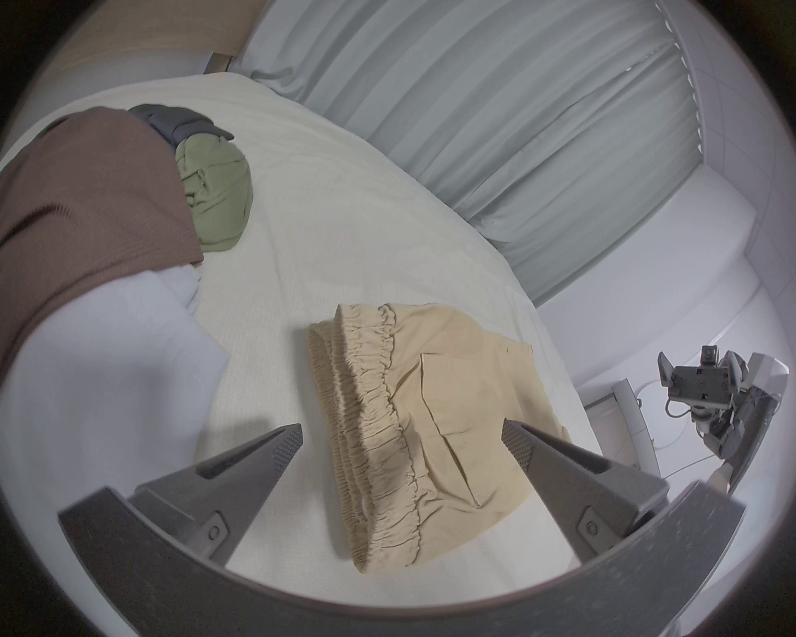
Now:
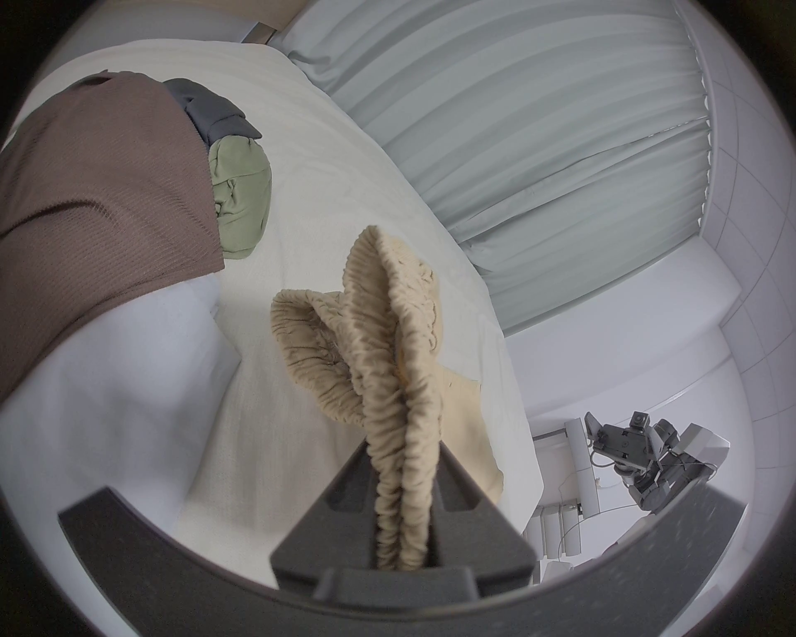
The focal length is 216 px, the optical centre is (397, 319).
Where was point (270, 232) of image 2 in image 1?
[256, 221]
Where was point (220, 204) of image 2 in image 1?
[193, 196]
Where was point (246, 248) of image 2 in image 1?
[229, 237]
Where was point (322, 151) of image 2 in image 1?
[304, 147]
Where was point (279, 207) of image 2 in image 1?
[264, 198]
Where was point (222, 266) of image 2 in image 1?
[199, 258]
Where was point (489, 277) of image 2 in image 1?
[506, 249]
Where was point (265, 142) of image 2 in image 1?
[240, 143]
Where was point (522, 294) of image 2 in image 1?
[543, 260]
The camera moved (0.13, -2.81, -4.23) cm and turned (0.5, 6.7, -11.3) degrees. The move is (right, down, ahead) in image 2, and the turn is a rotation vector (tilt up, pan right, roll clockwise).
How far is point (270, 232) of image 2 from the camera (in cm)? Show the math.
Match in image 1: (256, 221)
Lens distortion: too large to triangulate
Estimated depth: about 20.6 cm
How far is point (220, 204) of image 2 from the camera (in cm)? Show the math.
Match in image 1: (193, 196)
Lens distortion: too large to triangulate
Estimated depth: about 13.7 cm
